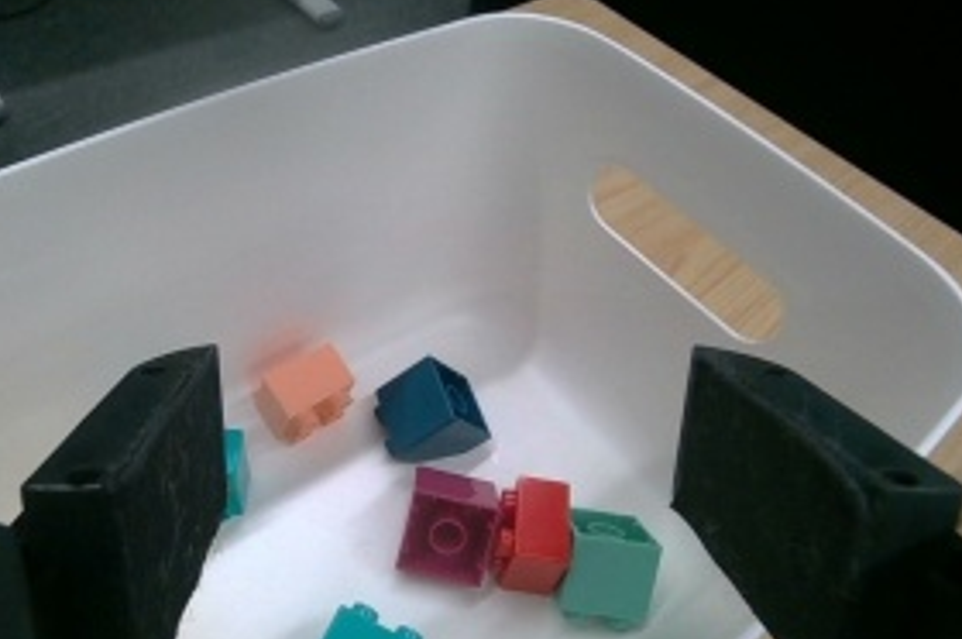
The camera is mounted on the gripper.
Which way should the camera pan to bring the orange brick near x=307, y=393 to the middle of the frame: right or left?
Left

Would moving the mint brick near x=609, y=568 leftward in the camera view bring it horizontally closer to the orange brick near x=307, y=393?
Yes

